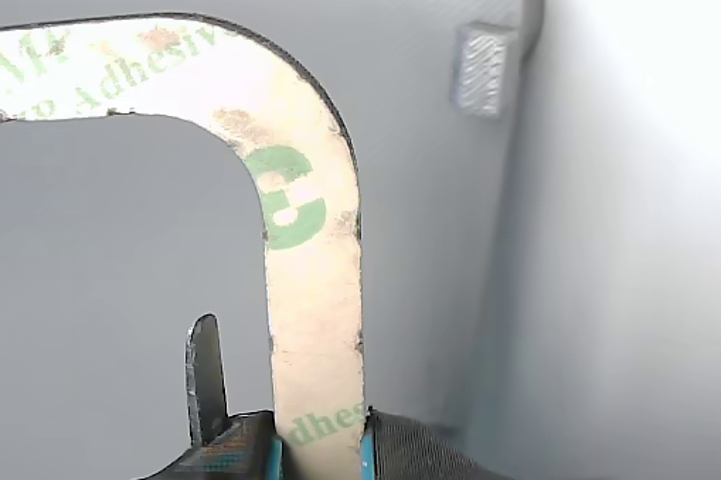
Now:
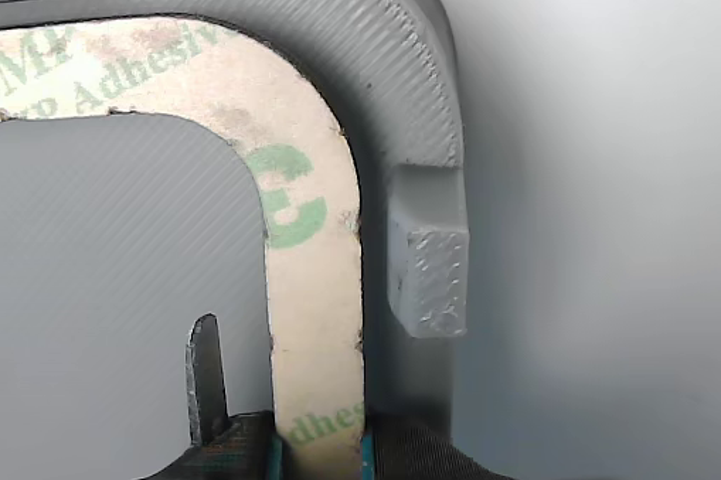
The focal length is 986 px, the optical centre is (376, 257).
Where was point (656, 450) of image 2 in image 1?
[678, 371]
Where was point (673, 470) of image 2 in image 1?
[691, 395]
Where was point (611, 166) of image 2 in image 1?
[664, 105]
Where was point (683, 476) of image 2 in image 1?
[699, 402]
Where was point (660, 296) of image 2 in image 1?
[695, 226]
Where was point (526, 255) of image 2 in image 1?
[587, 169]
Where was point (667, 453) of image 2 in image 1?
[688, 376]
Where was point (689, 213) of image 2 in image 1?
out of view
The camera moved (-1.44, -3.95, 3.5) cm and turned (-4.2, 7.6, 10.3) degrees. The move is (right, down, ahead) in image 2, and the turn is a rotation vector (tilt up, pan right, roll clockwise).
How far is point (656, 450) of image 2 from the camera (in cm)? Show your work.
Match in image 1: (678, 371)
Lens distortion: too large to triangulate
Depth ~ 18.9 cm
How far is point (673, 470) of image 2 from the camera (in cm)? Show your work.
Match in image 1: (691, 395)
Lens distortion: too large to triangulate
Depth ~ 19.1 cm
